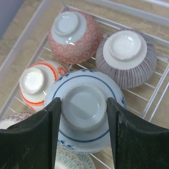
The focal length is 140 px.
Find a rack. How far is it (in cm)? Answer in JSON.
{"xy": [15, 48], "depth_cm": 26.5}
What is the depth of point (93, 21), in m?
0.268
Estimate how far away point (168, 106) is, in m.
0.270
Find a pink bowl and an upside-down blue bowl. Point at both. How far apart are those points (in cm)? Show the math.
Pink bowl: pixel (74, 32), depth ~ 24.9 cm
Upside-down blue bowl: pixel (85, 110), depth ~ 14.9 cm
Gap in the image plane ~ 12.3 cm
Depth gap = 24.9 - 14.9 = 10.0 cm
Distance = sqrt(gap in the image plane**2 + depth gap**2) = sqrt(12.3**2 + 10.0**2) = 15.9 cm
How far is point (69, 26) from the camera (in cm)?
25.0
